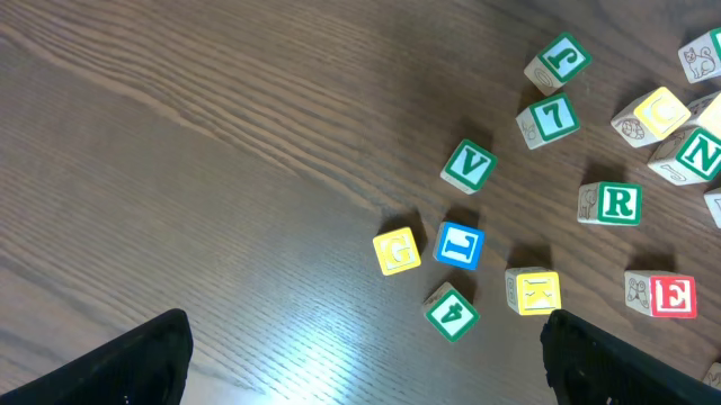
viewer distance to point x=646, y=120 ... 264 mm
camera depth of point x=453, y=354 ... 297 mm
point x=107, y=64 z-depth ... 339 mm
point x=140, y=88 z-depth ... 334 mm
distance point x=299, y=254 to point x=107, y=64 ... 255 mm
